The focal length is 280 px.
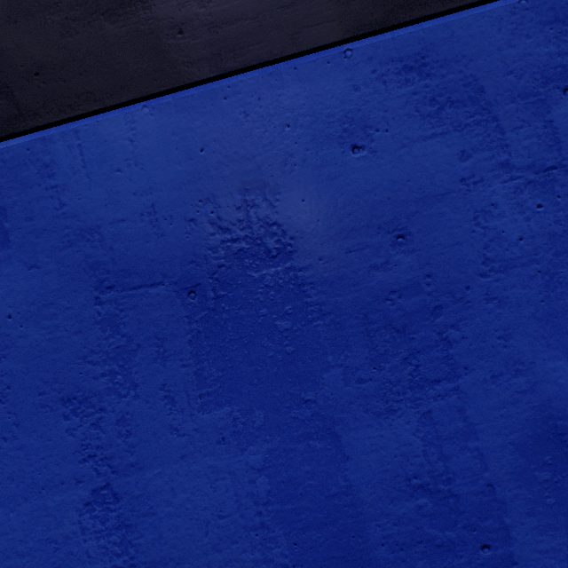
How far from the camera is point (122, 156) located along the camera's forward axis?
4.65 feet

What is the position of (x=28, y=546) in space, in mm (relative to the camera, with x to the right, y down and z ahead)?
(-1256, 1291, 1398)

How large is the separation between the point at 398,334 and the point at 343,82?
126cm

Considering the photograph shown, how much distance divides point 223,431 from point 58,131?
1.71 meters

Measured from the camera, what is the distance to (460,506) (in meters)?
1.35

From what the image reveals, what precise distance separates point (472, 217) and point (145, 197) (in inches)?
63.0

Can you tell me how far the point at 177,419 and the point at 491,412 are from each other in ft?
4.95

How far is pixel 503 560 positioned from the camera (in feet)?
4.38

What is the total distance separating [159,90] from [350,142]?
3.23ft

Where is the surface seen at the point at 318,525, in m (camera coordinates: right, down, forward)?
(0.16, 1.16, 1.36)

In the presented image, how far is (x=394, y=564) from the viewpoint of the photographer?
135cm

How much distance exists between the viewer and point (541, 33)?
54.0 inches

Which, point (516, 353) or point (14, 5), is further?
point (14, 5)

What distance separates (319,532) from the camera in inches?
53.6

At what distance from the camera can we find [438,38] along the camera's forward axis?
138 centimetres

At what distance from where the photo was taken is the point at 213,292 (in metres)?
1.39

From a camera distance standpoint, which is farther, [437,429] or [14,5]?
[14,5]

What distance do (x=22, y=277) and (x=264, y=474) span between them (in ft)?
5.06

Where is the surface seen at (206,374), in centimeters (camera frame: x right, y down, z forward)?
(-38, 44, 139)

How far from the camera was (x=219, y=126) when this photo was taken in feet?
4.61
